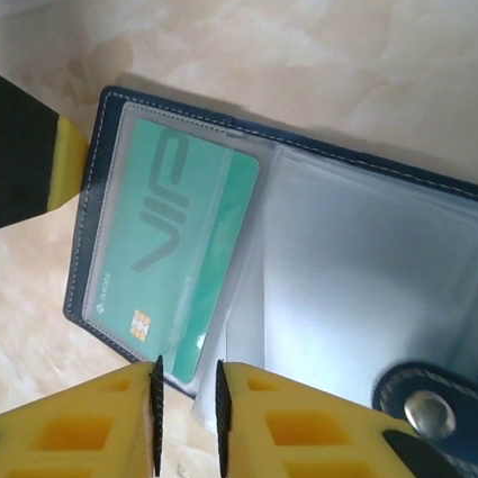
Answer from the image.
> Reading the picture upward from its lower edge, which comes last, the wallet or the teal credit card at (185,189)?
The teal credit card.
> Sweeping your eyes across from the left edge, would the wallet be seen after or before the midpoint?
After.
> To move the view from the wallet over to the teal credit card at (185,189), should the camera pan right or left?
Left.
